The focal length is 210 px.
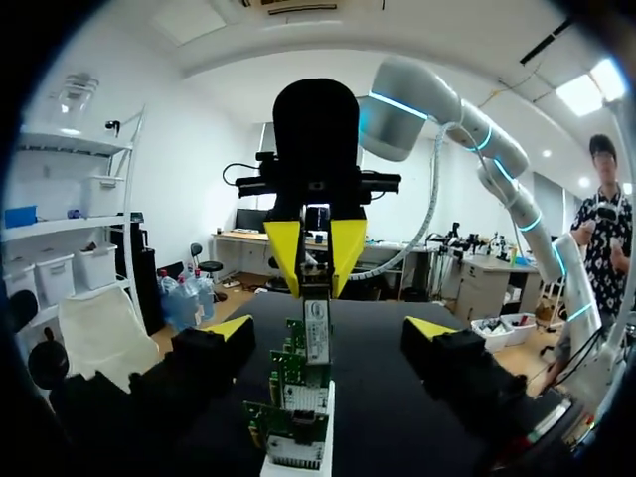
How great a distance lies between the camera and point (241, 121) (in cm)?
279.0

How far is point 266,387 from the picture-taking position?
0.934 ft

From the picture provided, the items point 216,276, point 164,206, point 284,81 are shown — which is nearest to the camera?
point 164,206

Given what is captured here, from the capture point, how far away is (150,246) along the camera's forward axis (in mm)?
1551

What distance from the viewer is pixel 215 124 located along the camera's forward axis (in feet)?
7.261

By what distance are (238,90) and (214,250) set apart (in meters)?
2.198

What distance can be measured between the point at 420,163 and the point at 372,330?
3.086 meters

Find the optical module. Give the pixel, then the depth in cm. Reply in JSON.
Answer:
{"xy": [316, 337], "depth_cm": 9.9}

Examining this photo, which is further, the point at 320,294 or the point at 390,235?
the point at 390,235

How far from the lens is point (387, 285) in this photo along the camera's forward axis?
9.238ft

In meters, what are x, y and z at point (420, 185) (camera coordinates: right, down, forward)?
(1.432, -0.884, 2.903)

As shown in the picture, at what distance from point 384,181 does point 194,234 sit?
268.4 centimetres

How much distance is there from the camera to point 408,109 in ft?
0.822

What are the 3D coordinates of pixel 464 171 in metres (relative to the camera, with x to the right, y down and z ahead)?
(2.167, -1.131, 2.653)

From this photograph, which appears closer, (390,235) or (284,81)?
(284,81)

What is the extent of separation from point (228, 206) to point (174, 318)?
6.433 feet

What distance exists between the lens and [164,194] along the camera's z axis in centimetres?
166.9

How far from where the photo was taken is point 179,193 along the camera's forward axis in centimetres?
189.7
